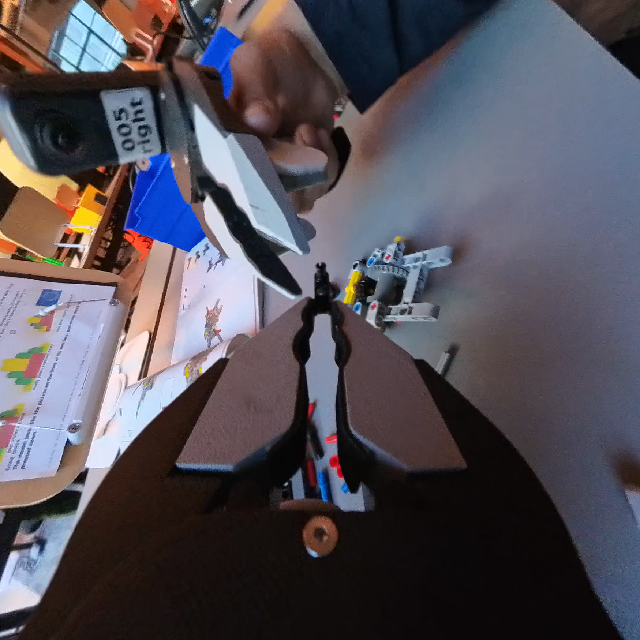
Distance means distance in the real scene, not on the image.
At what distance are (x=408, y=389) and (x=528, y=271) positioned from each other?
11.4cm

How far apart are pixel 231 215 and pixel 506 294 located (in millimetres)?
160

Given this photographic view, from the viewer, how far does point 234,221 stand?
176mm

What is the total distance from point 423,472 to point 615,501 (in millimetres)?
99

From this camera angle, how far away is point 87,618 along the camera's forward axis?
0.040 m

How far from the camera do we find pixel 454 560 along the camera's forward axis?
0.148 feet

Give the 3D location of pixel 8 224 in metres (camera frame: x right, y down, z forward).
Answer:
(-1.505, -0.456, 1.470)

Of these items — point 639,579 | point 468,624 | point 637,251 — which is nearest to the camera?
point 468,624

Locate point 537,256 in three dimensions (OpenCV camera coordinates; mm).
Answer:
(110, -32, 150)

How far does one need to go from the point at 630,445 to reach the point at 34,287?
654mm

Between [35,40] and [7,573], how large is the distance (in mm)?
6714

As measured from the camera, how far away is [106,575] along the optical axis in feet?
0.154

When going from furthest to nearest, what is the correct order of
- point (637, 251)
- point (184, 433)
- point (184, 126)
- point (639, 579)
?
point (184, 126), point (637, 251), point (639, 579), point (184, 433)

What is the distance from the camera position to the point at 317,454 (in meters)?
0.192

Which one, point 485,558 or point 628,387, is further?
point 628,387

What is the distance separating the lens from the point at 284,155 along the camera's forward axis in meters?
0.159

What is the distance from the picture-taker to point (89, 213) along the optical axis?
199.5 cm

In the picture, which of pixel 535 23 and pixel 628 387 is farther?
pixel 535 23

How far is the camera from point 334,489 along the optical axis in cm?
17.9

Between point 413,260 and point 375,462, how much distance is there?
136mm

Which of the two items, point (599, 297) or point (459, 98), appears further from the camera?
point (459, 98)

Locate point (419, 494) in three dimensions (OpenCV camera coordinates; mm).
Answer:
(20, 36, 59)

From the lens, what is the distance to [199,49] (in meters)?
0.746
